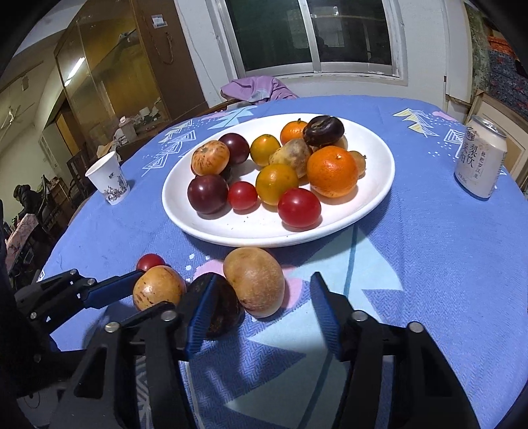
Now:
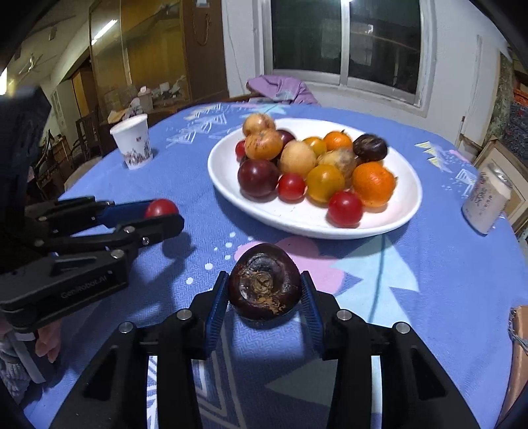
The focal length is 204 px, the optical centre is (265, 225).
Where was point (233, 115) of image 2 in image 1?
[203, 128]
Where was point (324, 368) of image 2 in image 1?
[281, 388]
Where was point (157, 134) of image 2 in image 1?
[134, 164]
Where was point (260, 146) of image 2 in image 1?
[204, 161]
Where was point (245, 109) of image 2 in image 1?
[214, 120]
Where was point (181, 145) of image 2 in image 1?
[155, 170]
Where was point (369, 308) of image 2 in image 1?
hidden
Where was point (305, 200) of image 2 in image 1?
[261, 205]
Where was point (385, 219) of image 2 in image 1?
[352, 208]
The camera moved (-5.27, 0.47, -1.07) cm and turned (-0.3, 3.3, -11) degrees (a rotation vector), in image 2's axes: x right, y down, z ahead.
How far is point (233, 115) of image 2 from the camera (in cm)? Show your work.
In image 1: (203, 128)
Lens distortion: too large to triangulate
Depth ≈ 45.1 cm
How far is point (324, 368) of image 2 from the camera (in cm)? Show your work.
In image 1: (281, 388)
Lens distortion: too large to triangulate
Depth ≈ 10.4 cm
